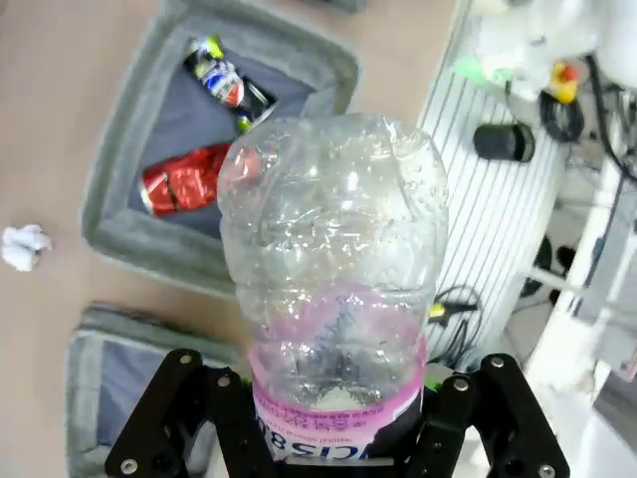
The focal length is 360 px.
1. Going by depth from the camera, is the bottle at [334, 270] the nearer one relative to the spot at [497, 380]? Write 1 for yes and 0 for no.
1
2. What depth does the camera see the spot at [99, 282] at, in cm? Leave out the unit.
39
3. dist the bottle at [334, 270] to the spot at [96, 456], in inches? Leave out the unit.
23
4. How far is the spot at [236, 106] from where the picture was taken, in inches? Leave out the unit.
14
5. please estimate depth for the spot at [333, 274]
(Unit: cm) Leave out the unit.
8
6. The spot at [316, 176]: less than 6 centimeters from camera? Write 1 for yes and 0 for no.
0
